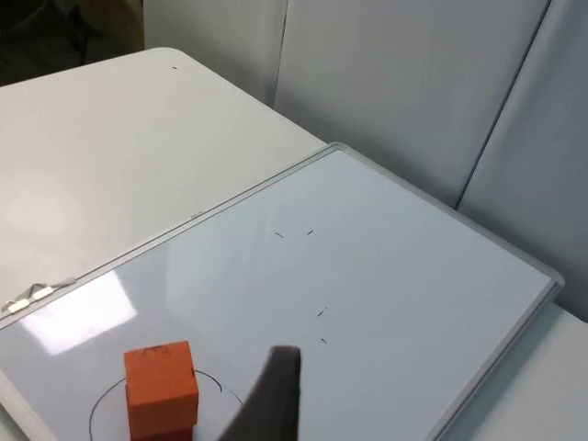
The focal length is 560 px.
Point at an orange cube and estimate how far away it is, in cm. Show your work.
Pixel: (162, 386)
Edges: (127, 394), (198, 389)
Apparent size = √((198 - 127)² + (394 - 389)²) = 71 px
Physical size ≈ 5.1 cm
Distance from the camera = focal length · physical size / apparent size = 560 · 5.1 / 71 = 40.2 cm
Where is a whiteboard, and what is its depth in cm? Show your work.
Pixel: (332, 261)
Edges: (68, 293), (553, 293)
Apparent size = 553 - 68 = 485 px
Physical size ≈ 58.6 cm
Distance from the camera = focal length · physical size / apparent size = 560 · 58.6 / 485 = 67.7 cm
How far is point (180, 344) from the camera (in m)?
0.455
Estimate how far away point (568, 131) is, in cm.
68.5
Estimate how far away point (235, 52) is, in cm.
105.8
